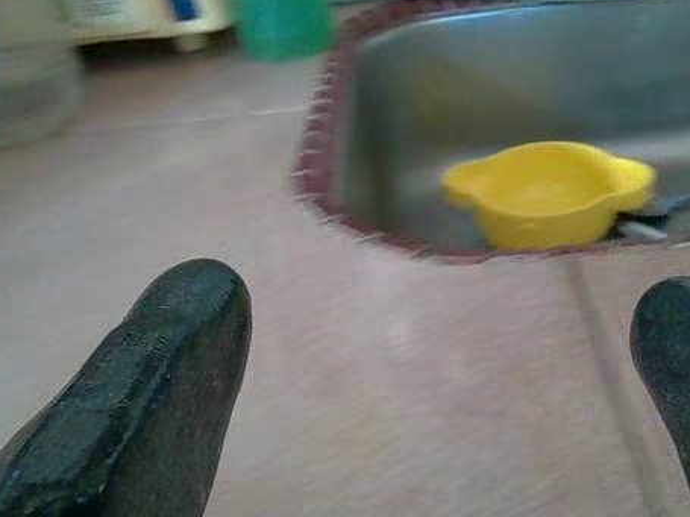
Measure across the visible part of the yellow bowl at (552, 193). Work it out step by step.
Physical span ≈ 13.1 cm
Edge pixels: (460, 206), (654, 180)
Span in pixels = sqrt((654 - 460)^2 + (206 - 180)^2) = 196 px
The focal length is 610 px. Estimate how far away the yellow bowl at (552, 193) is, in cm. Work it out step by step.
Depth = focal length * physical span / span in pixels = 610 * 13.1 / 196 = 40.8 cm
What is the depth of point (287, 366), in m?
0.172
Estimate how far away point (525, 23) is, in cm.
45.8
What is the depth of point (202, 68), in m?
0.380
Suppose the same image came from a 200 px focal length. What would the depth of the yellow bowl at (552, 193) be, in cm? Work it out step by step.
Depth = focal length * physical span / span in pixels = 200 * 13.1 / 196 = 13.4 cm
